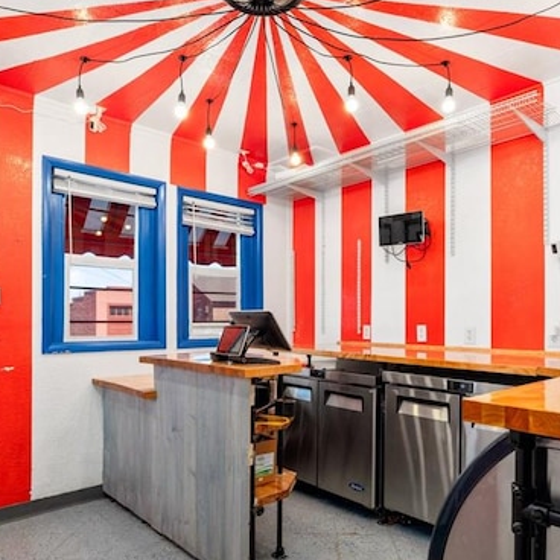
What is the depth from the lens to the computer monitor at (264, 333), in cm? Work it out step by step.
Edges: (230, 313), (291, 350)
Physical size parallel to the image plane ≈ 38.4 cm
Size in the image = √((291 - 230)² + (350 - 313)²) = 71 px
Focal length ≈ 470 px
Depth = focal length · physical size / size in the image = 470 · 38.4 / 71 = 254.2 cm
